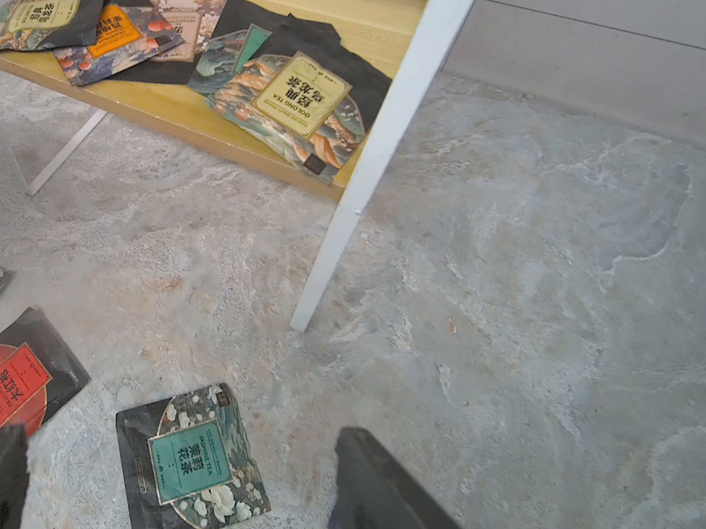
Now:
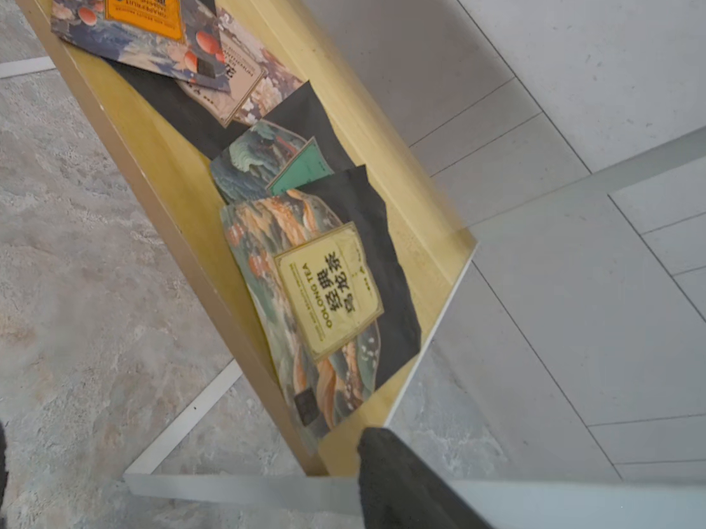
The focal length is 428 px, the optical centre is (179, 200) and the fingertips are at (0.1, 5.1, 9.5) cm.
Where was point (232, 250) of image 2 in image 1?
[223, 116]
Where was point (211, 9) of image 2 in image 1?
[149, 5]
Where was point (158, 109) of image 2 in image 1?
[148, 81]
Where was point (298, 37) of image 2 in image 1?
out of view
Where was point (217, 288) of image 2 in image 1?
[230, 142]
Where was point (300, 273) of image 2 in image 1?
[273, 101]
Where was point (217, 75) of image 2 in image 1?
[172, 38]
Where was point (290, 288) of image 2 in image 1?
[270, 112]
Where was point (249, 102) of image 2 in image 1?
[200, 36]
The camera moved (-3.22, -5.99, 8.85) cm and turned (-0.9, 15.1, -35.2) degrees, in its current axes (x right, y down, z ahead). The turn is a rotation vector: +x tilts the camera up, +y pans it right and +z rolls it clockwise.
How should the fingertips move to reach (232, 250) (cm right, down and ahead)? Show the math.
Match in image 1: (223, 116)
Lens distortion: small, but non-square pixels can throw off triangulation
Depth by eye: about 15.1 cm
Right of the camera: about 1.9 cm
Down from the camera: about 1.6 cm
From the fingertips = (right, down, depth) - fingertips = (1.9, 1.6, 15.1) - (0.1, 5.1, 9.5) = (1.8, -3.5, 5.6) cm
Between the fingers? no
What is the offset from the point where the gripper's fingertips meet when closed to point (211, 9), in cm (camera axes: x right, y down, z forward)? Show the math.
Match in image 1: (149, 5)
Lens distortion: small, but non-square pixels can throw off triangulation
Depth by eye: about 21.5 cm
Right of the camera: about 1.6 cm
Down from the camera: about -8.9 cm
From the fingertips = (right, down, depth) - fingertips = (1.6, -8.9, 21.5) - (0.1, 5.1, 9.5) = (1.5, -14.0, 12.0) cm
Between the fingers? no
